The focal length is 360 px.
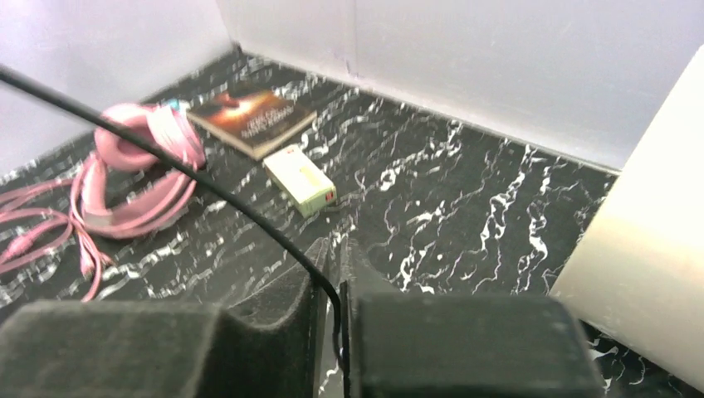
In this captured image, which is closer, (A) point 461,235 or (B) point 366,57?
(A) point 461,235

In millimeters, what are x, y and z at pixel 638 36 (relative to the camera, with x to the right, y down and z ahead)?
(338, -196, 421)

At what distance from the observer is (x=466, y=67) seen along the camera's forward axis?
0.575 m

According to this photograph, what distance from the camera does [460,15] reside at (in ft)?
1.742

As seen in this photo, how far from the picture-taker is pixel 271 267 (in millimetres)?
449

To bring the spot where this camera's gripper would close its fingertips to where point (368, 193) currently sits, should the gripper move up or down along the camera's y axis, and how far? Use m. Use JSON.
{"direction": "up", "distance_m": 0.031}

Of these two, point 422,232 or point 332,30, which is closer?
point 422,232

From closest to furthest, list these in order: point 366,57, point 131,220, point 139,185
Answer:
point 131,220 < point 139,185 < point 366,57

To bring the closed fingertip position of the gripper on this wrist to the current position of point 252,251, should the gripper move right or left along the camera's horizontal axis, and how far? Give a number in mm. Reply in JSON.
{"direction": "left", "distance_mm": 122}

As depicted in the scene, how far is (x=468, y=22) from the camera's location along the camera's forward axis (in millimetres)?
531

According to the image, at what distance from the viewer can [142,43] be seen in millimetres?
757

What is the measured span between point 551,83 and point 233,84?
23.58 inches

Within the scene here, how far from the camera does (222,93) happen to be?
72.3 centimetres

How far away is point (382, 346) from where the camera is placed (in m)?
0.032

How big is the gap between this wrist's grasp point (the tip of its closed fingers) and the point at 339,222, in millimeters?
340

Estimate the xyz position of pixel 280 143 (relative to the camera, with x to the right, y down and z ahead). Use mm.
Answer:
(-123, -100, 611)

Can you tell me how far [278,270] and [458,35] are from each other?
0.440 meters

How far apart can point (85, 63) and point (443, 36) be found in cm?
67.6

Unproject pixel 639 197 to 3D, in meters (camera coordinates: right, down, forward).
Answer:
(0.175, -0.003, 0.217)

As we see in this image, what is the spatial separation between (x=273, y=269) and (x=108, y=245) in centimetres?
24.8

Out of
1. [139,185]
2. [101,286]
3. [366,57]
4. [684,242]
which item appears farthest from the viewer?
[366,57]

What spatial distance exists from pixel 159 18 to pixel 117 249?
21.30 inches

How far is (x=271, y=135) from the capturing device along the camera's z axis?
0.612 meters

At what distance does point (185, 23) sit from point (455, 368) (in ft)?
3.178

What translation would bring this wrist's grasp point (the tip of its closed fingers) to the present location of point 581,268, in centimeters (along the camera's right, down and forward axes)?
(17.6, 3.1, 11.2)

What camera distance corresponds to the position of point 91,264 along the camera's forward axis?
0.462 metres

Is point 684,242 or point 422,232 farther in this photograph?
point 422,232
